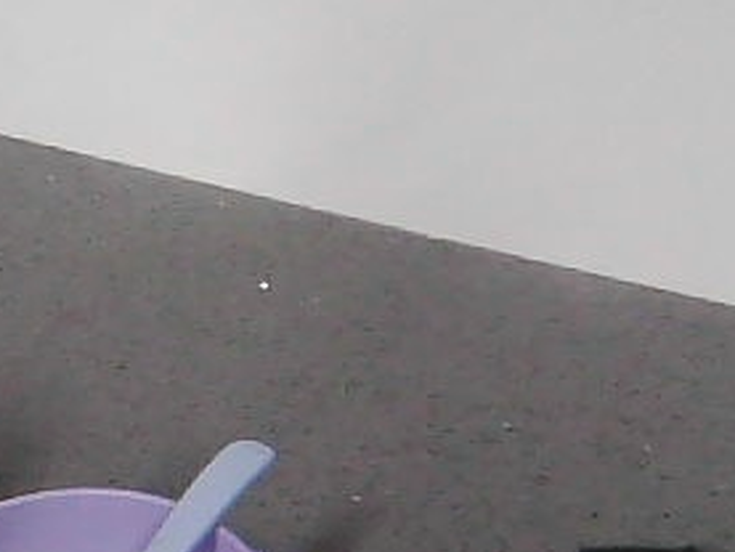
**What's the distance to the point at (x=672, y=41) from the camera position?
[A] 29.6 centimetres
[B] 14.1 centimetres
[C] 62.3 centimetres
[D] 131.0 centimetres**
[C] 62.3 centimetres

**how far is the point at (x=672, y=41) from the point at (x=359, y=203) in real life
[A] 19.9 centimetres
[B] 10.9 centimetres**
[A] 19.9 centimetres

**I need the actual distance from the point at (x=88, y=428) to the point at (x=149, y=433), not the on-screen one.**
2.8 centimetres.

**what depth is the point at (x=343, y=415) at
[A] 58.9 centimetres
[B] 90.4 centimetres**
[A] 58.9 centimetres

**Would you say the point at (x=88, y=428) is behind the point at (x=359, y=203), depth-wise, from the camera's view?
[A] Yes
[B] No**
[B] No

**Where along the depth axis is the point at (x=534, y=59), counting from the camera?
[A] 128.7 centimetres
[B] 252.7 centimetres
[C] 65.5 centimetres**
[C] 65.5 centimetres

